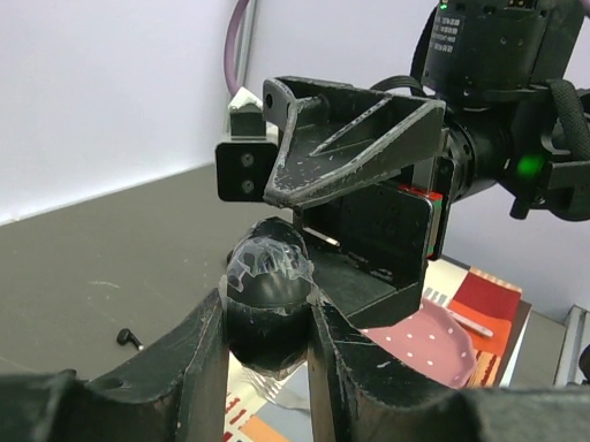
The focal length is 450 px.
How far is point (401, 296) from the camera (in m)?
0.197
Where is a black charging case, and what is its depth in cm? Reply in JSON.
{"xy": [269, 294], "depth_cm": 11.5}
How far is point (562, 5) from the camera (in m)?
0.219
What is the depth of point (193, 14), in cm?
79.6
